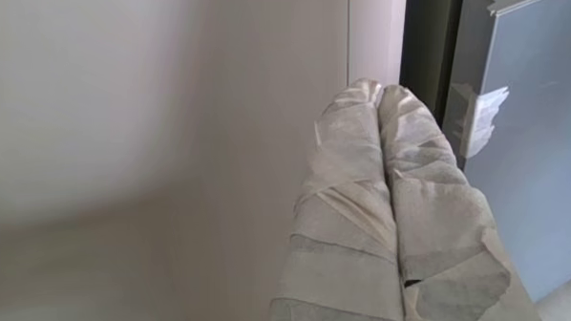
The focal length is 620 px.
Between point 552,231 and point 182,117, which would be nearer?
point 182,117

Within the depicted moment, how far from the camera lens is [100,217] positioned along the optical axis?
0.60 m

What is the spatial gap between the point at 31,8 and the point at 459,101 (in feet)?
1.39

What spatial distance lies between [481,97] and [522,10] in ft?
0.32

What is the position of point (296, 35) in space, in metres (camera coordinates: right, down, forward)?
(0.008, -0.115, 0.571)

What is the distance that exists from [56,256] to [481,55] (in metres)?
0.45

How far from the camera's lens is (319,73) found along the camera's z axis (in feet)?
2.03

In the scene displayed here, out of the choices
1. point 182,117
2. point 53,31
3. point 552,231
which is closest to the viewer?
point 53,31

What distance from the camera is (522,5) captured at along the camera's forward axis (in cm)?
56.4

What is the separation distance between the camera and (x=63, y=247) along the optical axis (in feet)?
1.99

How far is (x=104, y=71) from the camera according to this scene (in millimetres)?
499

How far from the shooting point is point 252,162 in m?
0.66

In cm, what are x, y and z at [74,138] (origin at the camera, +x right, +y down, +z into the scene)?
(-17.4, -2.0, 52.9)

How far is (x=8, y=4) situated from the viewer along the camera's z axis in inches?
16.91

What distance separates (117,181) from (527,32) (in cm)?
41.1

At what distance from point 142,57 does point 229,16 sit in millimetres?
78

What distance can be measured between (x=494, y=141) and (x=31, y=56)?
48.2 cm

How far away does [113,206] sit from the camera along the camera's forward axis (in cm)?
60.3

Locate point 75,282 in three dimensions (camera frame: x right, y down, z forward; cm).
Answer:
(-21.1, 12.0, 64.7)

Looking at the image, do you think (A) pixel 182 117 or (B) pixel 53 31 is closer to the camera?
(B) pixel 53 31

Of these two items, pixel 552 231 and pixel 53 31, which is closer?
pixel 53 31

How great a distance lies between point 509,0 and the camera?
565 mm

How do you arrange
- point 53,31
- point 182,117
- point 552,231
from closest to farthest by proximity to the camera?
point 53,31
point 182,117
point 552,231
